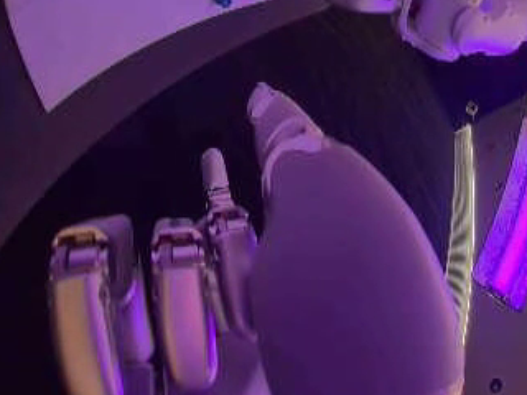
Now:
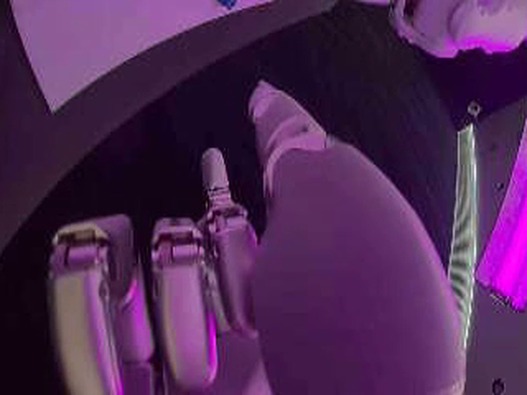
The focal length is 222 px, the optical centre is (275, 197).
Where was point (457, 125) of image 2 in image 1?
[454, 125]
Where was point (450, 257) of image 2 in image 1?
[448, 256]
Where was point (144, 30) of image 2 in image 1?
[139, 29]
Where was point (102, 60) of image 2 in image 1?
[98, 59]
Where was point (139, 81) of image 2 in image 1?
[135, 80]
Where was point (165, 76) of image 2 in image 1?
[161, 75]
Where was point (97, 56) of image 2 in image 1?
[93, 56]
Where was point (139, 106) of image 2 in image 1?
[135, 105]
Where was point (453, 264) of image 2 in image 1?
[452, 261]
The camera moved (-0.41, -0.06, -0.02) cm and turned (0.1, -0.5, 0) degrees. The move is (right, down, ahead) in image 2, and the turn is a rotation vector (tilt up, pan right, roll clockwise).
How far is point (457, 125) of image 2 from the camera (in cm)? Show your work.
Same point in image 1: (454, 125)
Lens distortion: too large to triangulate
Depth by eye ~ 196.9 cm
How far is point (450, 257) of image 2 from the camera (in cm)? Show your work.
Same point in image 1: (448, 256)
Lens distortion: too large to triangulate
Depth by eye ~ 135.8 cm
